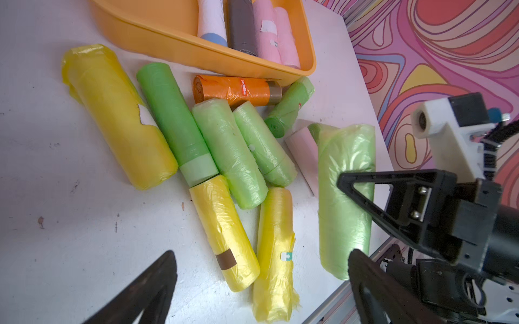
Input: Moving the pink roll near 265,27 and the yellow roll near 228,239 only sideways so that one eclipses the other as seen from the camera, which gets eclipsed, the pink roll near 265,27 or the yellow roll near 228,239?
Output: the pink roll
Input: If this photo were rotated 180 degrees, which would then sit nearer the bottom edge, the pink roll near 265,27 or the pale green roll near 276,165?
Output: the pink roll
Input: If the yellow roll near 228,239 gets picked up only if it is not closer to the camera than the pink roll near 265,27, does the yellow roll near 228,239 get picked up?
Output: no
